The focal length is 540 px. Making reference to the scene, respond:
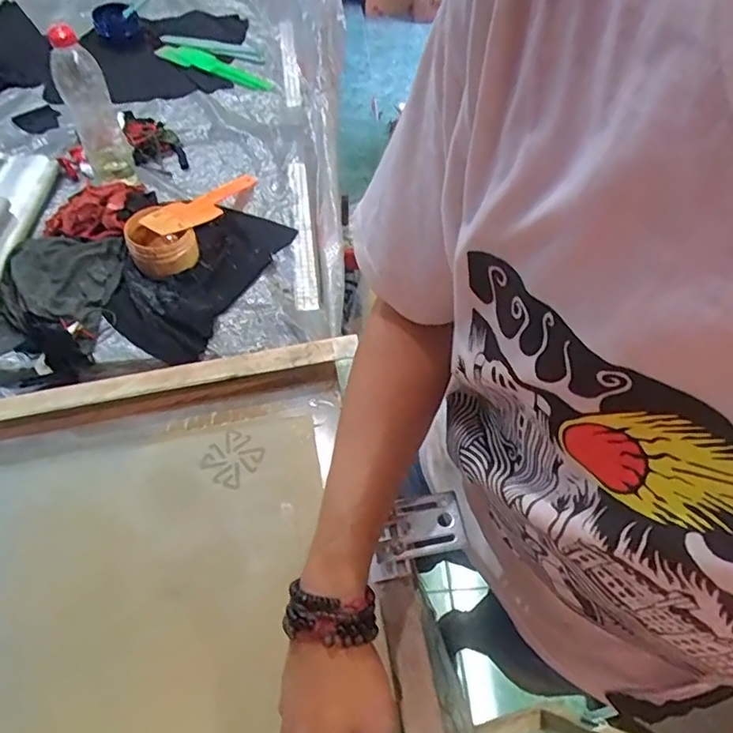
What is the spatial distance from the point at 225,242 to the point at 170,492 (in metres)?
0.39

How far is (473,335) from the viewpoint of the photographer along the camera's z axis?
14.12 inches

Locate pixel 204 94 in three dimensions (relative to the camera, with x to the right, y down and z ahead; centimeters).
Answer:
(-30.5, -51.1, 102.3)

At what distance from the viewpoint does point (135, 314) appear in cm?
73.2

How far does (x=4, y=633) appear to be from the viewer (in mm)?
479

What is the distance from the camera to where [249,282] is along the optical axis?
76.7cm

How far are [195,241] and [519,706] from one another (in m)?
1.20

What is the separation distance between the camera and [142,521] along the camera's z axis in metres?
0.54

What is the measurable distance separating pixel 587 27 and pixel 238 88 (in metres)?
0.99

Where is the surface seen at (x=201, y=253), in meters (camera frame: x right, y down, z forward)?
(-0.237, -0.162, 0.781)

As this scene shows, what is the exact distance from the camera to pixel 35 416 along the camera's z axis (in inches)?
22.92

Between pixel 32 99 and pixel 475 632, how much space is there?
1384 millimetres

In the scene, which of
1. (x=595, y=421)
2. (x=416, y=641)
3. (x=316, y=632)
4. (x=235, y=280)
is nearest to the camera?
(x=595, y=421)

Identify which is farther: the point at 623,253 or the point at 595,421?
the point at 595,421

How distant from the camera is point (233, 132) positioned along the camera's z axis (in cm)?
97.1

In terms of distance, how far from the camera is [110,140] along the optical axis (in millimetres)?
840

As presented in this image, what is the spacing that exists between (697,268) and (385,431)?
0.24 m

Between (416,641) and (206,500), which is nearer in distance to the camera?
(416,641)

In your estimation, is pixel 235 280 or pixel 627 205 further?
pixel 235 280

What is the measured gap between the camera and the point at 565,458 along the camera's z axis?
322mm

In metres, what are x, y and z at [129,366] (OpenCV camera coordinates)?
(-0.303, 0.001, 0.698)

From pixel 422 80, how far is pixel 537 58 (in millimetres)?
110

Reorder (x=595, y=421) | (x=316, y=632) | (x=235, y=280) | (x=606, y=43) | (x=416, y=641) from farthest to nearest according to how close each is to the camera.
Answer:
(x=235, y=280)
(x=416, y=641)
(x=316, y=632)
(x=595, y=421)
(x=606, y=43)
